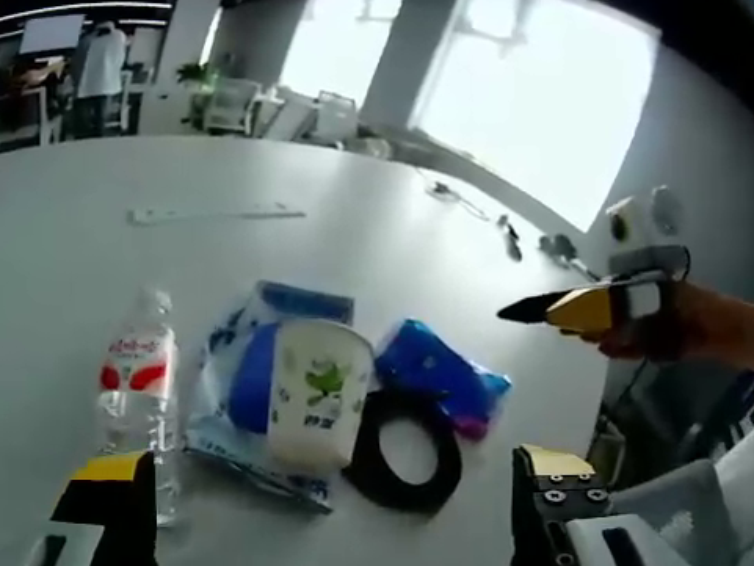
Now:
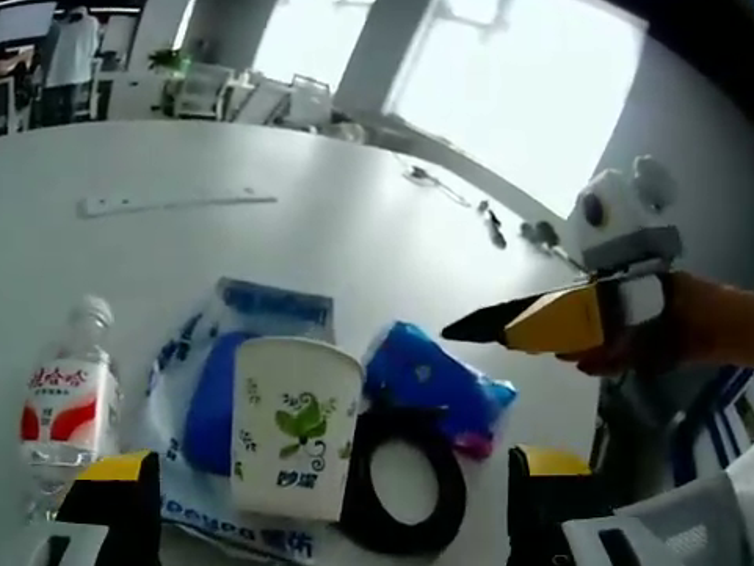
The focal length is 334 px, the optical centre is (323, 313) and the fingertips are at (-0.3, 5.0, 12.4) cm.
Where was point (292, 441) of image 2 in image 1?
[317, 393]
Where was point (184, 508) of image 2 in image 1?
[227, 452]
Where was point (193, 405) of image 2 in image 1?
[237, 378]
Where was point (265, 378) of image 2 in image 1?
[299, 348]
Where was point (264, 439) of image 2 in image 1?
[295, 393]
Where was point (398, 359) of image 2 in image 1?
[408, 351]
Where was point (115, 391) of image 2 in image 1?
[179, 360]
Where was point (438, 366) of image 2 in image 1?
[441, 357]
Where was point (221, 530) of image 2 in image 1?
[256, 469]
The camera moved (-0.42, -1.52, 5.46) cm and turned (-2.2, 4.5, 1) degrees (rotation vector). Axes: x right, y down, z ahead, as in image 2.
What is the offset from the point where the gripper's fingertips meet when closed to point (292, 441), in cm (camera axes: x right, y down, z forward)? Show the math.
Match in image 1: (317, 393)
Lens distortion: small
Without the rotation = (317, 393) rotated by (2.2, -4.5, -1) degrees = (292, 380)
Disparity in y = 380 − 441 = -61 px
Pixels from centre = 380 − 313 = 67 px
Depth = (focal length × move down − pixels from centre × move ahead) / disparity = (334 × (-1.52) − 67 × 5.46) / (-61) = (-507.68 − 365.82) / (-61) = -873.5 / (-61) = 14.3 cm
Right of the camera ≈ -1.4 cm
Down from the camera ≈ 5.8 cm
From the fingertips = (right, down, depth) − fingertips = (-1.4, 5.8, 14.3) − (-0.3, 5.0, 12.4) = (-1.1, 0.8, 1.9) cm
Between the fingers? no
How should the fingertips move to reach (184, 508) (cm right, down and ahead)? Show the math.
Match in image 1: (227, 452)
Lens distortion: too large to triangulate
Depth ≈ 13.4 cm
Right of the camera ≈ -6.9 cm
Down from the camera ≈ 9.7 cm
From the fingertips = (right, down, depth) − fingertips = (-6.9, 9.7, 13.4) − (-0.3, 5.0, 12.4) = (-6.6, 4.7, 1.0) cm
Between the fingers? no
